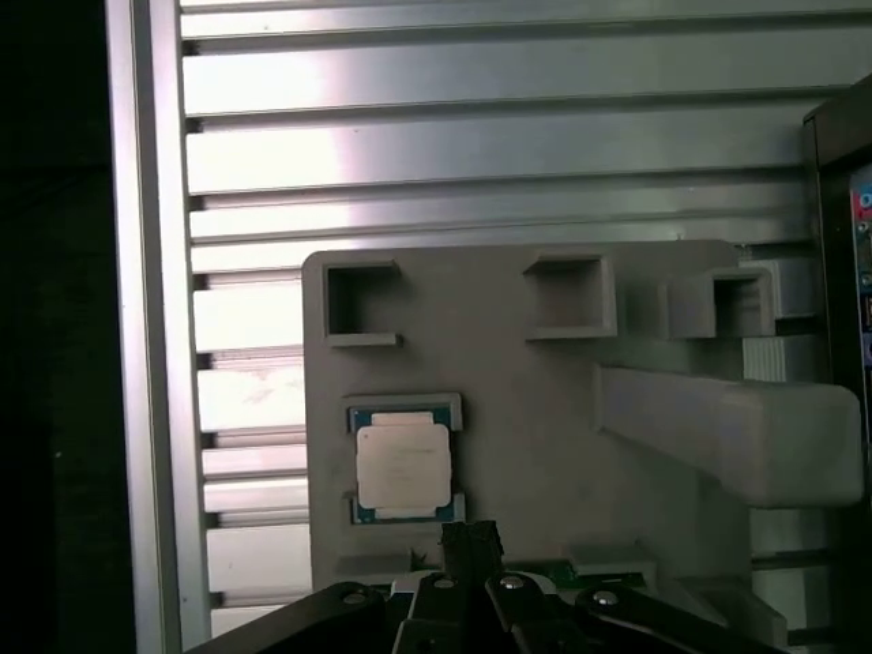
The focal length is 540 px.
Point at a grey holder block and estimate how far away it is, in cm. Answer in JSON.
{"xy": [695, 316], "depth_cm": 23.8}
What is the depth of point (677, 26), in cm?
27.6
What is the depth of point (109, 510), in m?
1.074
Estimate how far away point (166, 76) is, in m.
0.270
